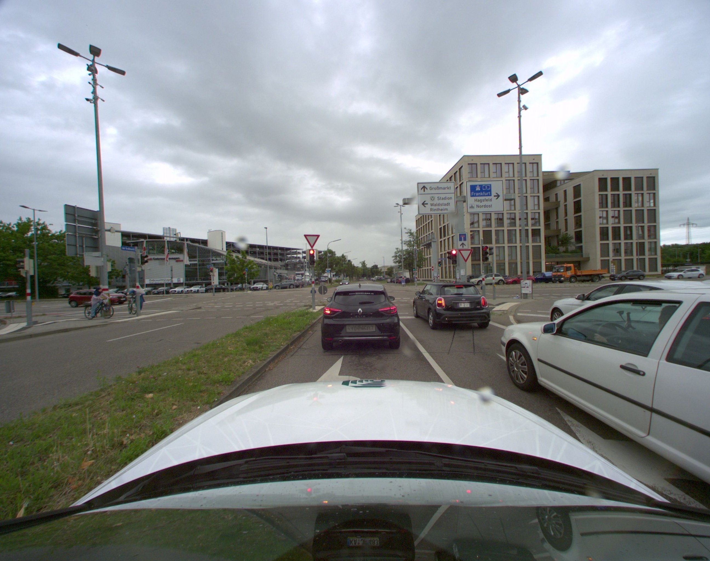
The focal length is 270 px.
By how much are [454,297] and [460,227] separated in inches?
2212

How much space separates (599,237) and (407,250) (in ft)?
136

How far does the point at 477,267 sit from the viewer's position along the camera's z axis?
56.4 meters

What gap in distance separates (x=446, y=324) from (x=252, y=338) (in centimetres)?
590

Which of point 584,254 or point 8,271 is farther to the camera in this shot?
point 584,254

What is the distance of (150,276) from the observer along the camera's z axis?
59.7 metres

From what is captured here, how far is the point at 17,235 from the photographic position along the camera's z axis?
3895 centimetres

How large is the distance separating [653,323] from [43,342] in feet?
41.7

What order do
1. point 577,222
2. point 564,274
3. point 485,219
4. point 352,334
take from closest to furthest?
point 352,334, point 564,274, point 485,219, point 577,222

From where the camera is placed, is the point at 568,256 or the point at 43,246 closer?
the point at 43,246

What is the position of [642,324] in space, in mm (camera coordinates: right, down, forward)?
(2272, 364, 2138)

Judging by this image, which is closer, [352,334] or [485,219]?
[352,334]

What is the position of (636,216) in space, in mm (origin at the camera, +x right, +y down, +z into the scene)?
(60006, -13313, 57582)

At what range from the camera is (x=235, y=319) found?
1112 cm

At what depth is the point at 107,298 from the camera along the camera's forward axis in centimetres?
1387

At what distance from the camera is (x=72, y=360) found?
555cm

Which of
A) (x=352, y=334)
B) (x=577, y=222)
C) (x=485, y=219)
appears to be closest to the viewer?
(x=352, y=334)

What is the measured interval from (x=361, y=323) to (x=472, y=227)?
56.9m

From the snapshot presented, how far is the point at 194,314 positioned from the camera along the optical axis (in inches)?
544

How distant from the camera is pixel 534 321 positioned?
367 centimetres

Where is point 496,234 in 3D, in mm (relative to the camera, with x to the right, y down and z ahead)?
(28973, -9253, 56382)

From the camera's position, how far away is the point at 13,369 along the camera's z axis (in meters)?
5.17

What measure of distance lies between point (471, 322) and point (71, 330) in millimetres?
14299
